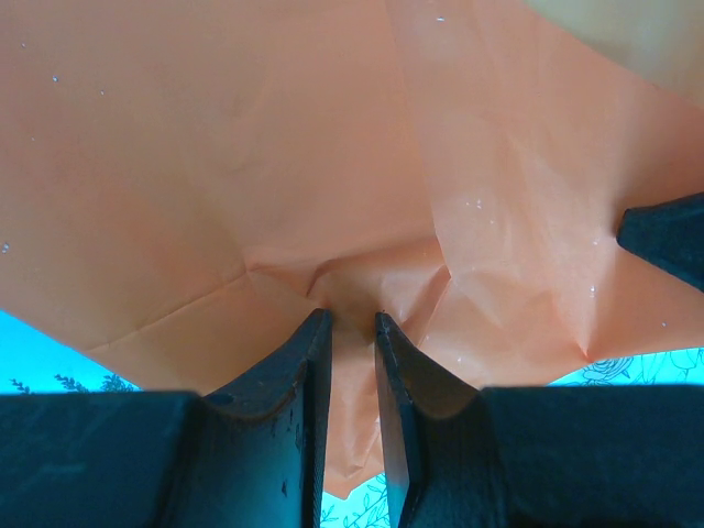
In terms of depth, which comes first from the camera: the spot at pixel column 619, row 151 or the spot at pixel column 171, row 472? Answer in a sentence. It looks like the spot at pixel column 171, row 472 is nearer.
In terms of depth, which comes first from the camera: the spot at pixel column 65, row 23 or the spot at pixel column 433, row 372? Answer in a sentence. It looks like the spot at pixel column 433, row 372 is nearer.
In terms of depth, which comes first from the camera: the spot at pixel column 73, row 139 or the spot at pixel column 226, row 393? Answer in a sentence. It looks like the spot at pixel column 226, row 393 is nearer.
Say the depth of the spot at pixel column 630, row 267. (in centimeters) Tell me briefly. 16.1 centimeters or so.
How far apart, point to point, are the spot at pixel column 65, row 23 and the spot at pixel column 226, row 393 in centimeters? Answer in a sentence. I'd say 11.1 centimeters.
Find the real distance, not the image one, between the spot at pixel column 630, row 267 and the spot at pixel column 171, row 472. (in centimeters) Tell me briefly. roughly 17.7 centimeters
